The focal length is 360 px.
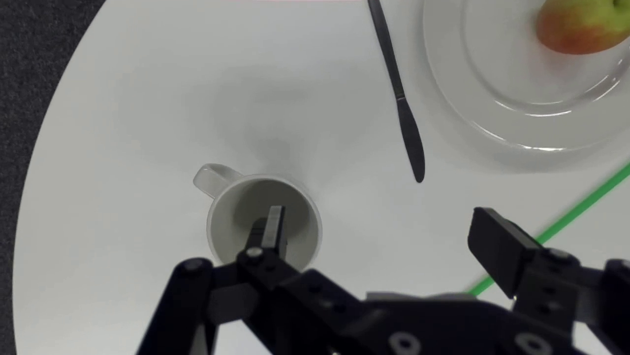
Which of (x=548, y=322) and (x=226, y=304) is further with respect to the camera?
(x=226, y=304)

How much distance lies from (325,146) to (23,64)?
1.170 m

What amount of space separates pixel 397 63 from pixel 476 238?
0.236 meters

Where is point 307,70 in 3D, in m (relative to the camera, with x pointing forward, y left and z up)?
(0.354, 0.009, 0.107)

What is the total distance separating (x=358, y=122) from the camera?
0.361m

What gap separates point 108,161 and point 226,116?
131 millimetres

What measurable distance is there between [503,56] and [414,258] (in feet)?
0.713

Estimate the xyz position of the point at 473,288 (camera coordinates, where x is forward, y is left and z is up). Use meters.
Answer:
(0.387, -0.169, -0.117)

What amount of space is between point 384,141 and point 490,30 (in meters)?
0.142

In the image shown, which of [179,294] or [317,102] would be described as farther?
[317,102]

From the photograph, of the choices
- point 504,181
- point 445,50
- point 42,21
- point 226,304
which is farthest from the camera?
point 42,21

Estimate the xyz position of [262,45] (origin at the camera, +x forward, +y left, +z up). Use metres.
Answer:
(0.351, 0.052, 0.130)

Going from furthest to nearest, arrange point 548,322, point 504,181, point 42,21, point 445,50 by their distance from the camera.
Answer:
point 42,21
point 504,181
point 445,50
point 548,322

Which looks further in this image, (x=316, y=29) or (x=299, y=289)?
(x=316, y=29)

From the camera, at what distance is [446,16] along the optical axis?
338mm

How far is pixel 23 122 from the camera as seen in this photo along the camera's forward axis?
110.6 cm

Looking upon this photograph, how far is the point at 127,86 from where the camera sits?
357 millimetres

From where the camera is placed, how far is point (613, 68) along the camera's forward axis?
0.346 m

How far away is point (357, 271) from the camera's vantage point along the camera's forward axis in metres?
0.385

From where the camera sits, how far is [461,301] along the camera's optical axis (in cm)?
10.1

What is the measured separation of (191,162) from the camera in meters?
0.368

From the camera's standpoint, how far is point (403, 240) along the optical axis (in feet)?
1.245

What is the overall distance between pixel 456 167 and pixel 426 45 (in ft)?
0.405
